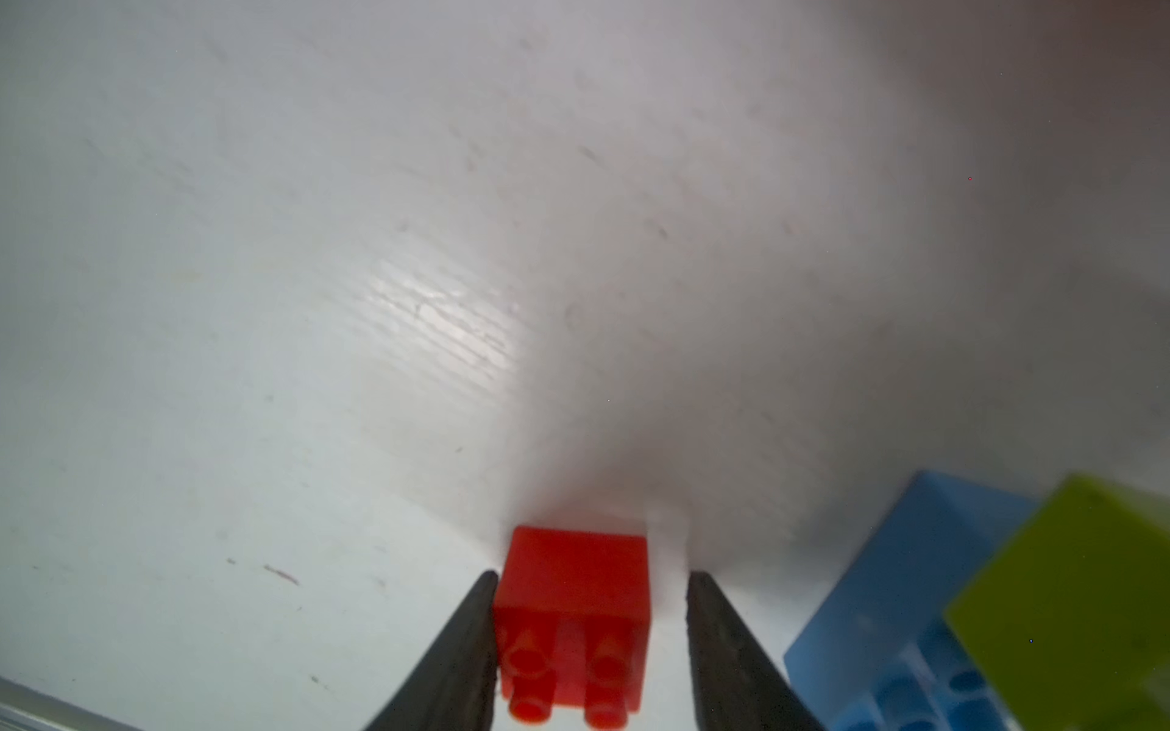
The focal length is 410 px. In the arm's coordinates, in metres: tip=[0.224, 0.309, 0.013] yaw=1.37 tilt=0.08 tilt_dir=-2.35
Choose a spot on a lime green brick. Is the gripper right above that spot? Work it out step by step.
Lime green brick: at (1066, 648)
Spot straight below the gripper: (584, 598)
Offset right in the picture: about 0.069 m
Offset up in the picture: about 0.029 m (measured parallel to the ground, though from here the point appears below the landing spot)
Picture right, in the arm's axes = (cos(yaw), sin(yaw)) = (cos(1.37), sin(1.37)) = (0.199, 0.980)
Picture up, in the arm's axes = (-sin(yaw), cos(yaw)) = (-0.980, 0.199)
Move = offset right * picture right + offset up * picture up = 0.069 * (0.199, 0.980) + 0.029 * (-0.980, 0.199) = (-0.015, 0.073) m
New position = tip + move = (0.224, 0.309) + (-0.015, 0.073) = (0.209, 0.382) m
Distance to move = sqrt((-0.015)^2 + 0.073^2) = 0.075 m
Lined up (within 0.02 m)? 0.075 >= 0.02, so no
